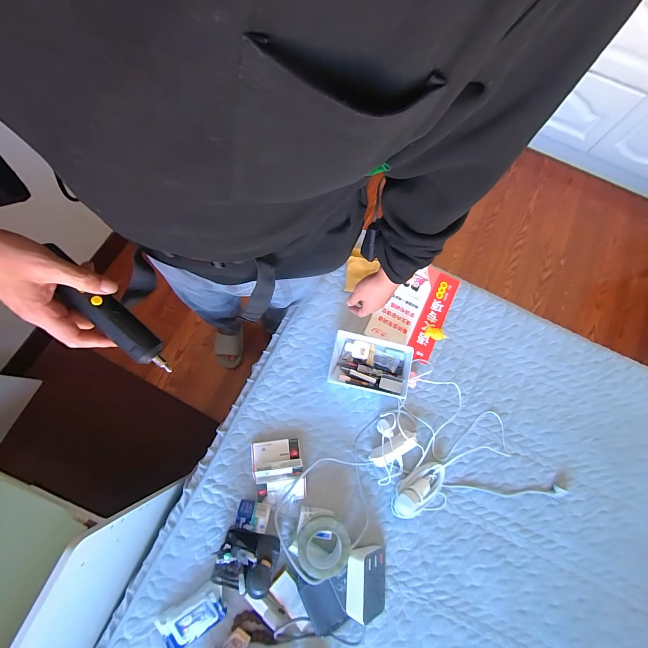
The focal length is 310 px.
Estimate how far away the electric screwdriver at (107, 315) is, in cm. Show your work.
Opposite edges: (45, 246), (161, 352)
Real size parallel to the image plane ≈ 17.6 cm
Size in the image = sqrt((161 - 45)^2 + (352 - 246)^2) = 157 px
Depth = focal length * real size / size in the image = 310 * 17.6 / 157 = 34.8 cm
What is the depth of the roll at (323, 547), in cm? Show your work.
Opposite edges: (322, 514), (322, 580)
Real size parallel to the image plane ≈ 15.3 cm
Size in the image = 580 - 514 = 66 px
Depth = focal length * real size / size in the image = 310 * 15.3 / 66 = 71.9 cm
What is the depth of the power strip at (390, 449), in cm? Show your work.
Opposite edges: (372, 463), (415, 435)
Real size parallel to the image plane ≈ 13.7 cm
Size in the image = sqrt((415 - 372)^2 + (463 - 435)^2) = 51 px
Depth = focal length * real size / size in the image = 310 * 13.7 / 51 = 83.3 cm
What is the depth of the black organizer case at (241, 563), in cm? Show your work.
Opposite edges: (257, 532), (240, 593)
Real size parallel to the image plane ≈ 14.3 cm
Size in the image = sqrt((257 - 240)^2 + (593 - 532)^2) = 63 px
Depth = focal length * real size / size in the image = 310 * 14.3 / 63 = 70.4 cm
